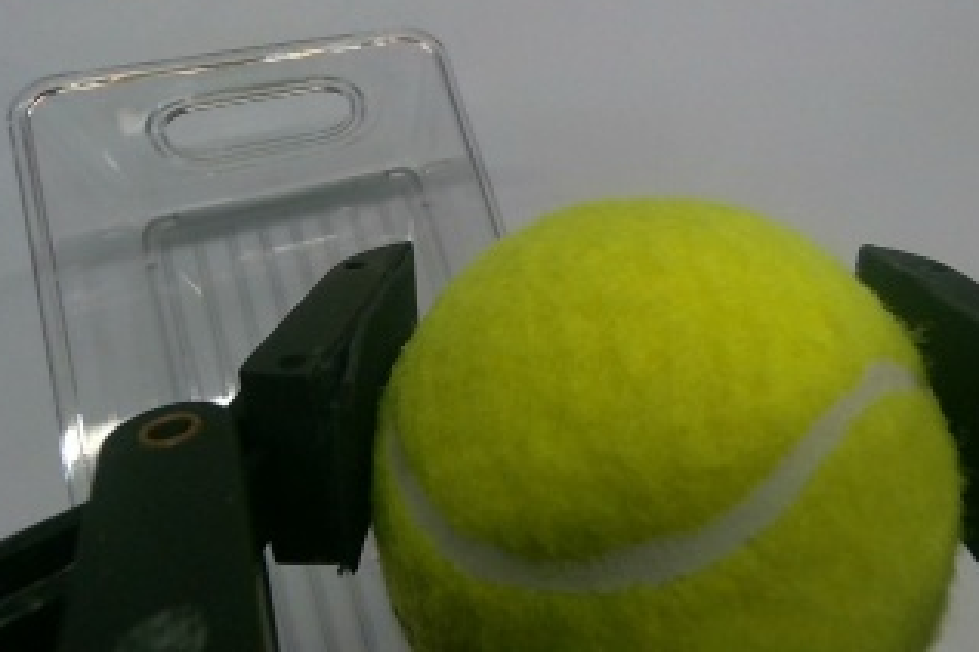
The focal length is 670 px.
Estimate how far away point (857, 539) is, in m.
0.061
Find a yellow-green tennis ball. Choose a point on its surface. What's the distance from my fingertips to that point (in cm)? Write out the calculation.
Where the fingertips would meet: at (625, 293), depth ~ 11.2 cm
Yellow-green tennis ball: at (668, 477), depth ~ 6.1 cm
Ahead = object depth - fingertip depth = 6.1 - 11.2 = -5.1 cm
Right of the fingertips ~ -0.1 cm
Down from the fingertips ~ 1.6 cm
Straight-line distance = sqrt(ahead**2 + right**2 + down**2) = sqrt((-5.1)**2 + (-0.1)**2 + 1.6**2) = 5.3 cm
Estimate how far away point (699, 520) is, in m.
0.060
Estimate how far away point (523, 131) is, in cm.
26.4
